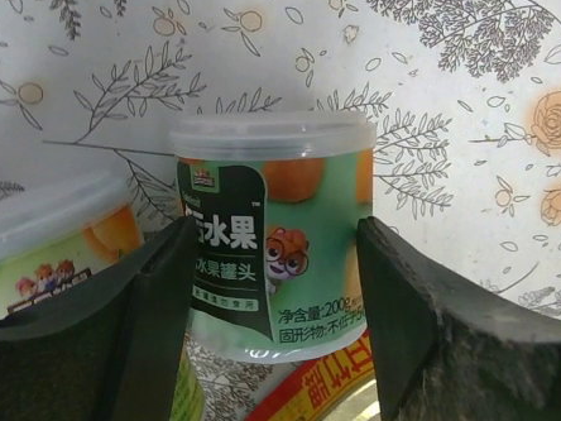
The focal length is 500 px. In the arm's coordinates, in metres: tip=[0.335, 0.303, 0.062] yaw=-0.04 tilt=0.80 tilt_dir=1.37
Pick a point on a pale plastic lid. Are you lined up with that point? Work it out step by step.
Pale plastic lid: pixel (259, 135)
Where the gripper would land if it went straight down: (277, 225)
Gap right in the image ≈ -0.007 m
Gap up in the image ≈ 0.028 m
Image right, in the arm's axes = (cos(yaw), sin(yaw)) = (cos(-0.04), sin(-0.04)) = (0.999, -0.040)
Image up, in the arm's axes = (-sin(yaw), cos(yaw)) = (0.040, 0.999)
Move = gap right · image right + gap up · image up = -0.007 · (0.999, -0.040) + 0.028 · (0.040, 0.999) = (-0.006, 0.028) m
New position = tip + move = (0.335, 0.303) + (-0.006, 0.028) = (0.329, 0.331) m
Length of the move = √((-0.006)² + 0.028²) = 0.029 m
Lined up (within 0.02 m)? 0.029 ≥ 0.02, so no
